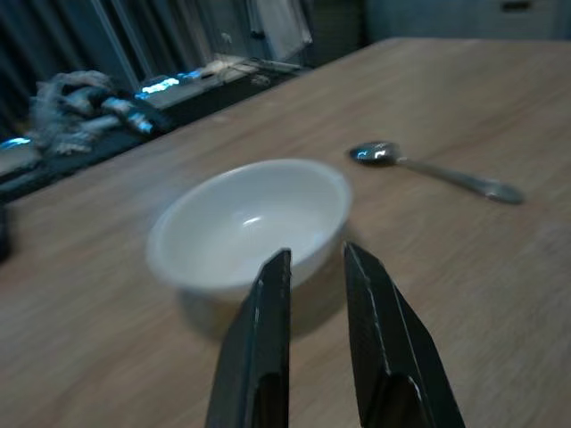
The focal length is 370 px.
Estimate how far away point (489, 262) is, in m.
0.23
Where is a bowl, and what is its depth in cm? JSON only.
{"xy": [211, 242], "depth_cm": 29.9}
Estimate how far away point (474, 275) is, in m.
0.23
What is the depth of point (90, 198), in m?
0.49
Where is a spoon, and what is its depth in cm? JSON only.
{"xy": [377, 152], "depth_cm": 36.0}
